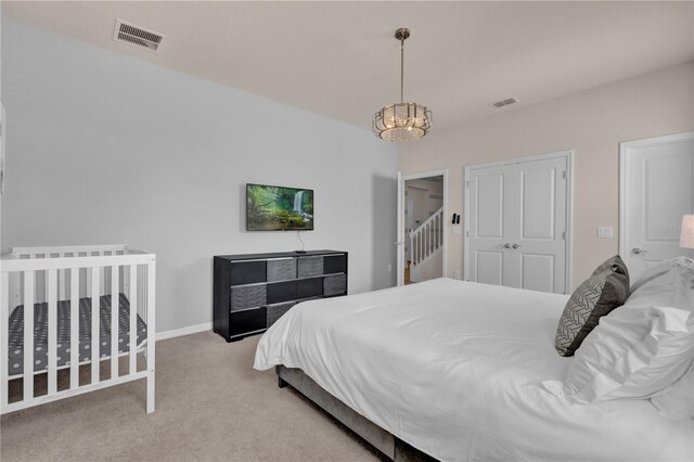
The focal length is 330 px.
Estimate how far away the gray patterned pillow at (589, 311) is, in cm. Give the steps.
Endpoints: (627, 268), (554, 343)
Real span ≈ 41.3 cm
Span in pixels = √((627 - 554)² + (343 - 268)²) = 105 px
Depth = focal length × real span / span in pixels = 330 × 41.3 / 105 = 129.8 cm
